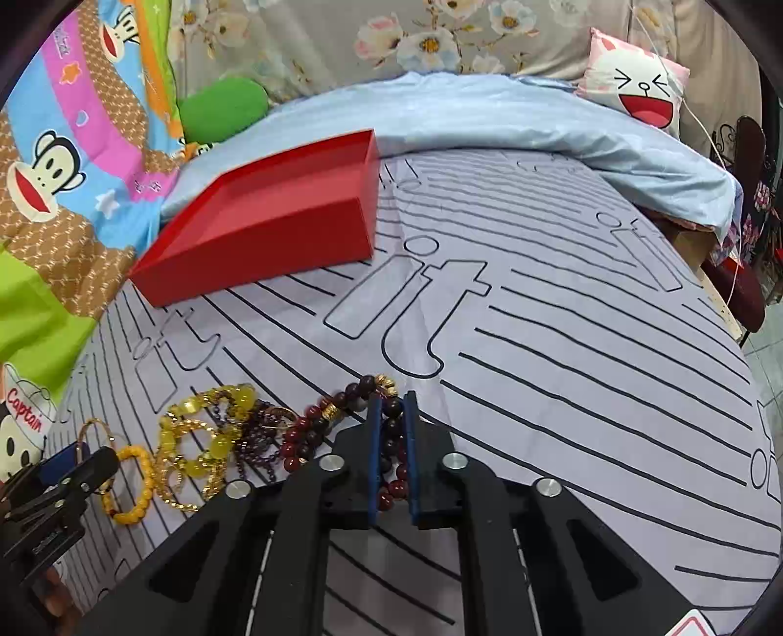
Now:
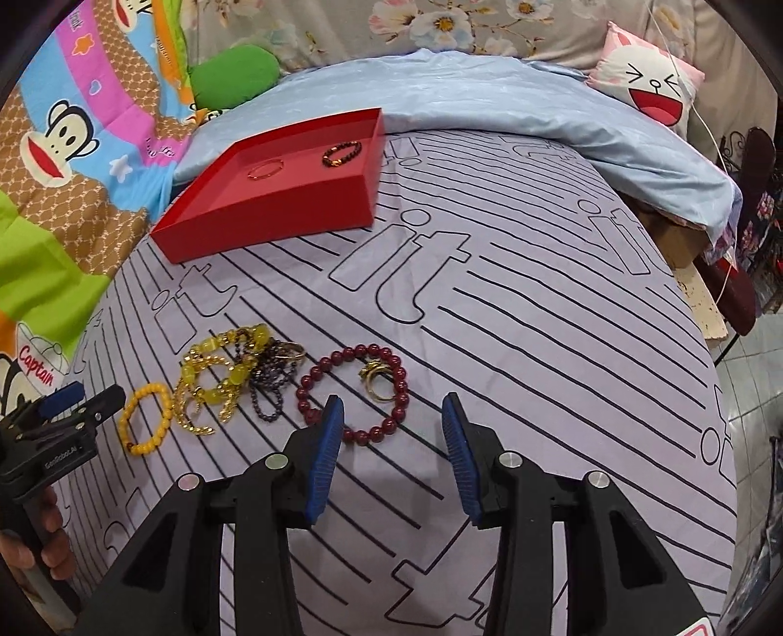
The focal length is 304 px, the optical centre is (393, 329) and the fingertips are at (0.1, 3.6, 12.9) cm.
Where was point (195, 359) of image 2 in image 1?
[174, 422]
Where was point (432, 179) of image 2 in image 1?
[436, 201]
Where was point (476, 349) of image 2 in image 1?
[511, 403]
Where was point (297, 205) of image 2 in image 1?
[285, 238]
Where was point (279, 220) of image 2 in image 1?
[268, 255]
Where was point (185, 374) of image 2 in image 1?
[163, 440]
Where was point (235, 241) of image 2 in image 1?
[220, 281]
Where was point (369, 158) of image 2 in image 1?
[363, 183]
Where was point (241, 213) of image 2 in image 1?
[227, 247]
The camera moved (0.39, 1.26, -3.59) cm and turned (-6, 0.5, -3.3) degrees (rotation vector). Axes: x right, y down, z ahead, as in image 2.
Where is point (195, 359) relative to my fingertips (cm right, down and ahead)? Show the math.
Same point in image 1: (174, 422)
Lens distortion: too large to triangulate
Depth ≈ 18.5 cm
Right of the camera ≈ -14.3 cm
Down from the camera ≈ 2.2 cm
From the fingertips = (right, down, depth) − fingertips = (-14.3, 2.2, 18.5) − (0.1, 3.6, 12.9) = (-14.4, -1.4, 5.6) cm
Is that point where the fingertips would close? no
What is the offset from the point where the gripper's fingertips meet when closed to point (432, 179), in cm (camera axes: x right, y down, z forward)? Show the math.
Same point in image 1: (436, 201)
Lens distortion: too large to triangulate
Depth ≈ 28.5 cm
Right of the camera ≈ 4.1 cm
Down from the camera ≈ -15.5 cm
From the fingertips = (right, down, depth) − fingertips = (4.1, -15.5, 28.5) − (0.1, 3.6, 12.9) = (4.0, -19.1, 15.6) cm
Is that point where the fingertips would close? no
